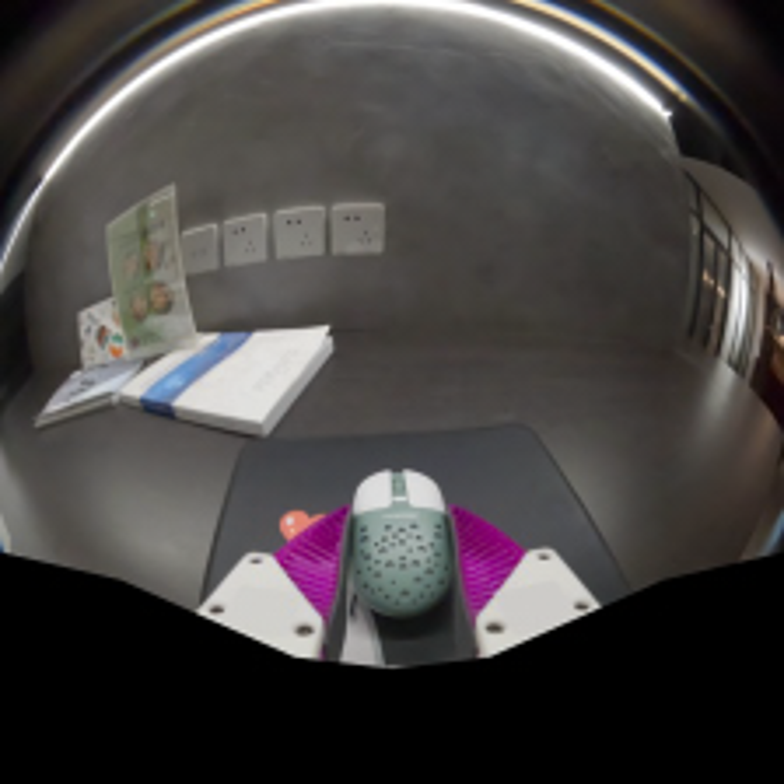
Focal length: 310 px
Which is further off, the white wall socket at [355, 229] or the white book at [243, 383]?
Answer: The white wall socket.
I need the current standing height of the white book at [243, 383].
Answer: 35 mm.
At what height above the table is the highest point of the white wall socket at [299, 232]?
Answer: 227 mm.
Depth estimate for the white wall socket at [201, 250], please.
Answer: 447 mm.
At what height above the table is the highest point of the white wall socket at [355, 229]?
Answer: 229 mm.
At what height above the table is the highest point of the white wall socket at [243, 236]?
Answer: 223 mm.
